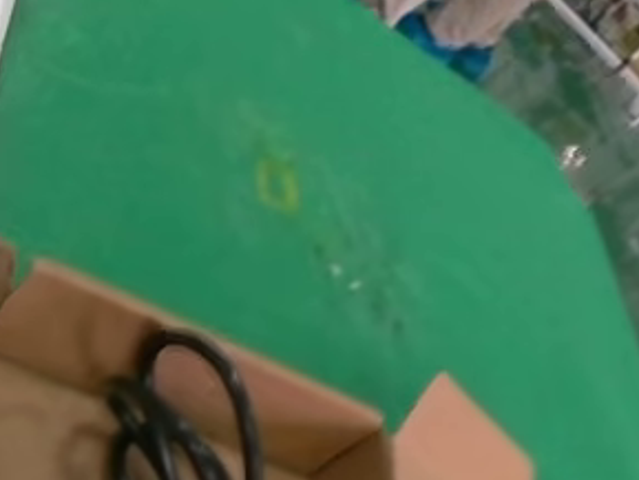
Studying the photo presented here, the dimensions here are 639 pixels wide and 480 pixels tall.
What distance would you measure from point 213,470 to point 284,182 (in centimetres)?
26.3

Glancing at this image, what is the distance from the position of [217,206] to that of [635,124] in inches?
174.12

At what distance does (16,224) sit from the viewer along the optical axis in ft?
1.255

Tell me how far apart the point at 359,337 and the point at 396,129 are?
0.240m

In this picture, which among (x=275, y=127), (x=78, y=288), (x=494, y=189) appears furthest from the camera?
(x=494, y=189)

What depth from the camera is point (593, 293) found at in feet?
2.570

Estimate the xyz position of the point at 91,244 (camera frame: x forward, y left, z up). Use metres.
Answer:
(0.407, 0.107, -0.003)

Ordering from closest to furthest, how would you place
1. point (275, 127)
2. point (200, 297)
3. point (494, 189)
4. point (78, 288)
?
1. point (78, 288)
2. point (200, 297)
3. point (275, 127)
4. point (494, 189)

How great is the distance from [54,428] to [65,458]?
0.013m

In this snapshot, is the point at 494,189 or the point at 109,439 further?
the point at 494,189

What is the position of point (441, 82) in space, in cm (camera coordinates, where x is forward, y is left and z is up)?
(81.5, -11.1, 14.2)

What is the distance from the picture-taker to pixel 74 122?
447mm

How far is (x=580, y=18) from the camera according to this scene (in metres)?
4.436

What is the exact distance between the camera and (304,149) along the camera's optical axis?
0.585 m

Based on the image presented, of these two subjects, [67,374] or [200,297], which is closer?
[67,374]

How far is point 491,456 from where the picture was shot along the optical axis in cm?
46.3

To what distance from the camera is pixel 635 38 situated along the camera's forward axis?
4519 millimetres

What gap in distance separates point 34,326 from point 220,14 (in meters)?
0.349

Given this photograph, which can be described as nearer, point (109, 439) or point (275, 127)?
point (109, 439)

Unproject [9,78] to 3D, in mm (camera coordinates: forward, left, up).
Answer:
(433, 152, 79)

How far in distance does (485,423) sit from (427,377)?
2.90 inches

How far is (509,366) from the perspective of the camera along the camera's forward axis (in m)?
0.610

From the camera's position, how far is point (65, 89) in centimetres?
45.6
